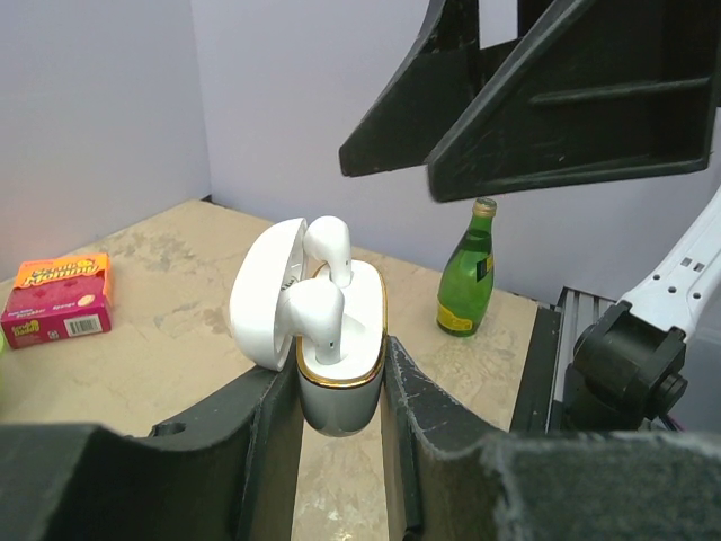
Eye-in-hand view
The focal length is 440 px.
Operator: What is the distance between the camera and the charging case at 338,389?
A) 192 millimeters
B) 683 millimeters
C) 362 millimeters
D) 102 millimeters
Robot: D
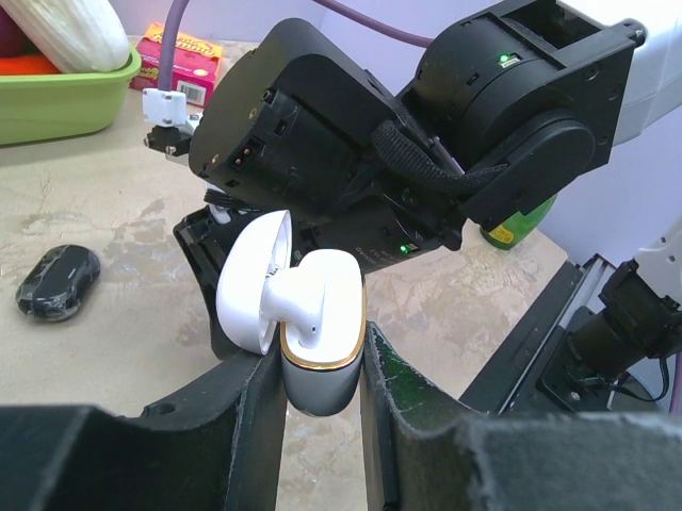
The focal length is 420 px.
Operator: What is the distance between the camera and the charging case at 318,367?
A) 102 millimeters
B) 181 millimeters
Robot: A
